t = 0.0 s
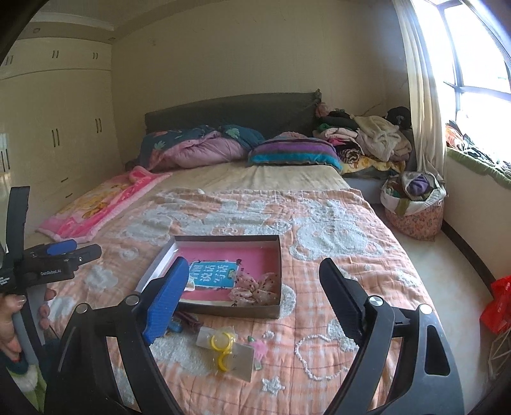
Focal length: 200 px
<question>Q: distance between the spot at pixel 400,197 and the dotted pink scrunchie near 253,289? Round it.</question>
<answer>1.4 metres.</answer>
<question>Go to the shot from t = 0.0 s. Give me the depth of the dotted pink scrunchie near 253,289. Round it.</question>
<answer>0.4 metres.</answer>
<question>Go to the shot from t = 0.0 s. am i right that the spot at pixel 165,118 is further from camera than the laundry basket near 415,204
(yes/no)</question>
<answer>Yes.</answer>
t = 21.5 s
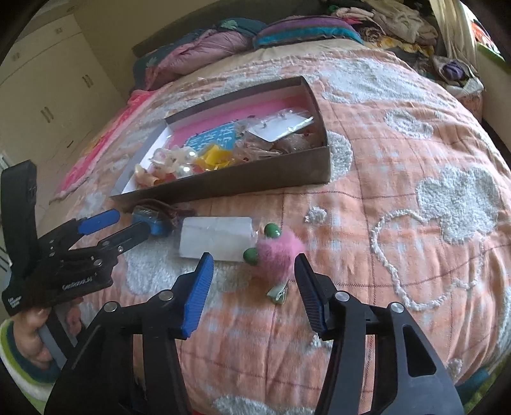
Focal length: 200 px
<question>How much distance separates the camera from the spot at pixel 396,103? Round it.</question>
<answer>0.2 metres.</answer>
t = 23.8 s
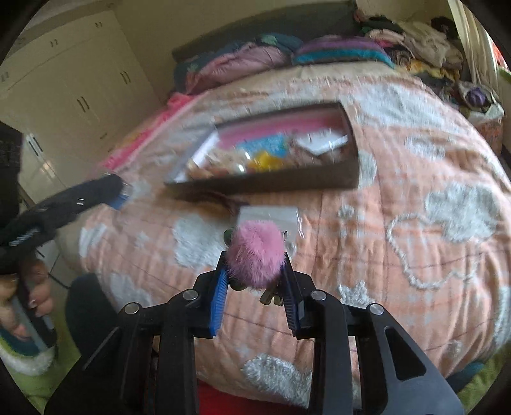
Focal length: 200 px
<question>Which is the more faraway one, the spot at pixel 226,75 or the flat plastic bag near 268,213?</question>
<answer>The spot at pixel 226,75.</answer>
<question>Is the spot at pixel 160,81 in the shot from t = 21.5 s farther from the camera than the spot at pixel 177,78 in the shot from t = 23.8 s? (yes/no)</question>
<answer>No.</answer>
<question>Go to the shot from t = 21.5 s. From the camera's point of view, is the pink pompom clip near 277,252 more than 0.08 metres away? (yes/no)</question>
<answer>Yes.</answer>
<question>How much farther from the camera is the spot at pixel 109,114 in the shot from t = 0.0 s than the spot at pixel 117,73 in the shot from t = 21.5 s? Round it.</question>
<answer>0.4 metres.</answer>
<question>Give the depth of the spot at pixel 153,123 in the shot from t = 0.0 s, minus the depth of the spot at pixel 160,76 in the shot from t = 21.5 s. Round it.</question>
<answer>1.1 metres.</answer>
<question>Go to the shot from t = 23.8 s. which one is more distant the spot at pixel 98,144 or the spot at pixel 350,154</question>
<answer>The spot at pixel 98,144.</answer>
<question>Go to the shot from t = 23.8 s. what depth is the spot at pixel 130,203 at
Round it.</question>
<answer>0.4 metres.</answer>
